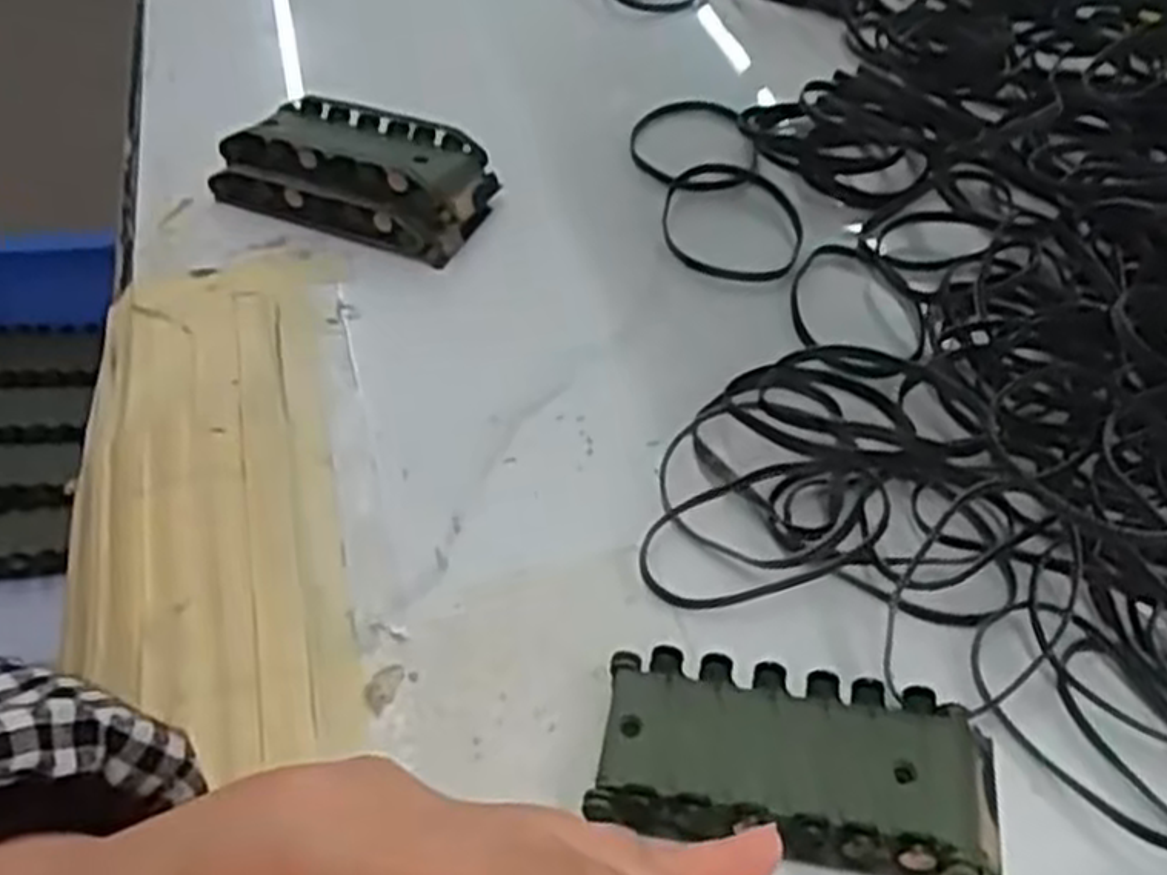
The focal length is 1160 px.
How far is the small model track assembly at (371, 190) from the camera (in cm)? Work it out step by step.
Edges: (225, 137), (486, 215)
True span: about 10.4 cm
Apparent span = sqrt((486 - 225)^2 + (215 - 137)^2) = 272 px
Depth = focal length * true span / apparent span = 1160 * 10.4 / 272 = 44.4 cm
